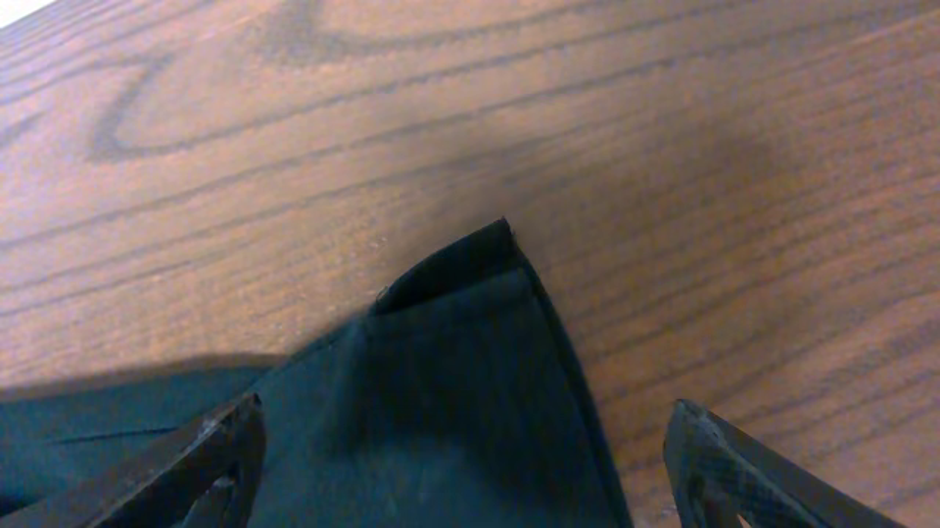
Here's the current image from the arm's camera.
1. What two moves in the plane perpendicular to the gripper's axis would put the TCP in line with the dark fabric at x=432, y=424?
The gripper should go 0.9 centimetres left and 2.5 centimetres down.
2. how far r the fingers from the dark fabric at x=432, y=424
Estimated at 4.0 centimetres.
